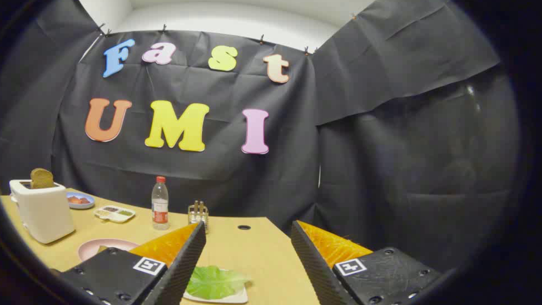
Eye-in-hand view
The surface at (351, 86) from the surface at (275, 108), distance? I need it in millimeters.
Around 498 millimeters.
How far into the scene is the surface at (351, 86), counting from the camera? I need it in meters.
Around 0.877 meters.
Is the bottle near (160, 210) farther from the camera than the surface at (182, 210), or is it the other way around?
The surface at (182, 210).
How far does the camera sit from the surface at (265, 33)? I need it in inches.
Around 48.7 inches.
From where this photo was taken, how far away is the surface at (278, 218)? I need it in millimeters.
Around 1045 millimeters.
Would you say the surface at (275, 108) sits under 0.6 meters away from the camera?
No.
